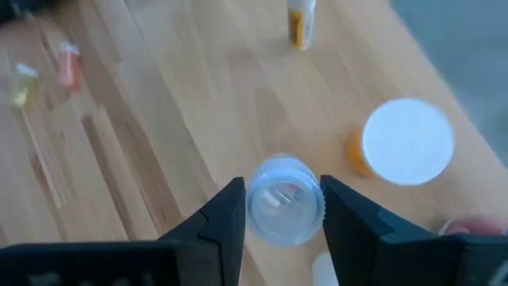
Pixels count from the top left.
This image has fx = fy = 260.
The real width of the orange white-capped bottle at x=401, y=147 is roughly 4.7 centimetres.
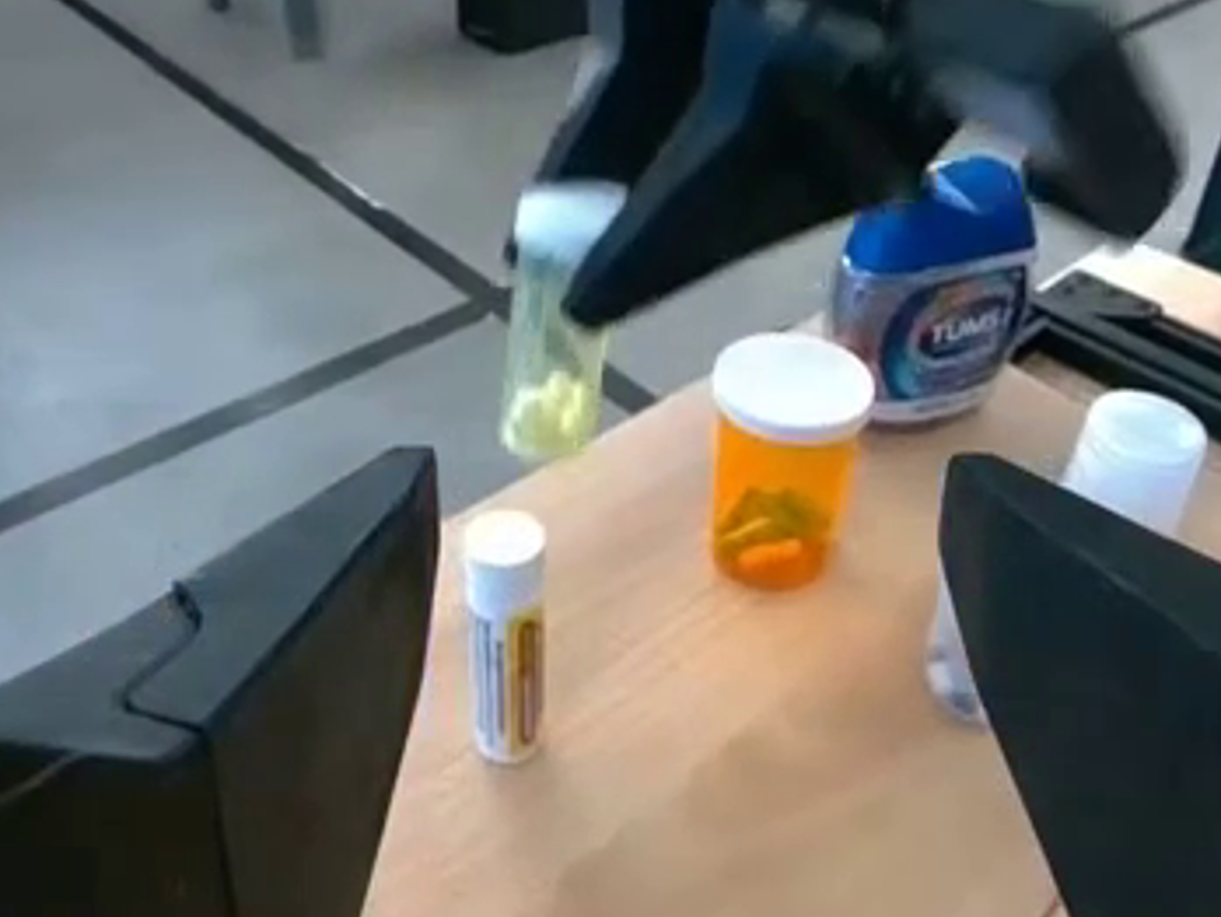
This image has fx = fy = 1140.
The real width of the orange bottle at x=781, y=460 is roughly 4.0 centimetres.
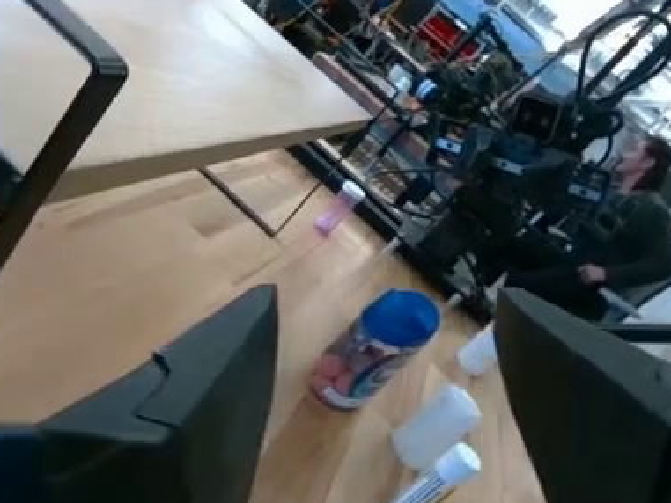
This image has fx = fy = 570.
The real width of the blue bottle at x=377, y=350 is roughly 4.5 centimetres.
